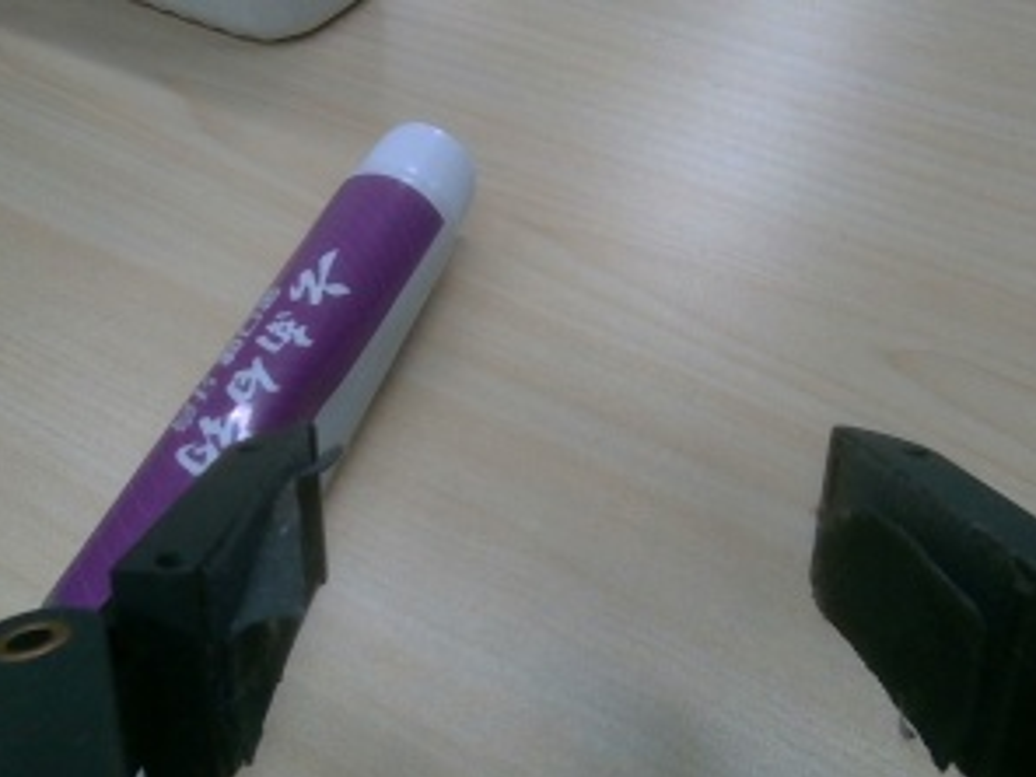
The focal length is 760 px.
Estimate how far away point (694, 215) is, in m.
0.213
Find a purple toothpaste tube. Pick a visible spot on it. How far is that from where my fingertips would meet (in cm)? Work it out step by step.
Where the fingertips would meet: at (559, 464), depth ≈ 11.2 cm
Purple toothpaste tube: at (302, 365), depth ≈ 14.0 cm
Forward = object depth - fingertip depth = 14.0 - 11.2 = 2.8 cm
Right of the fingertips ≈ -4.5 cm
Down from the fingertips ≈ -1.6 cm
Distance = √(forward² + right² + down²) = √(2.8² + (-4.5)² + (-1.6)²) = 5.5 cm
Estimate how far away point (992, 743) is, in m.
0.068
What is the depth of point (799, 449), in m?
0.168
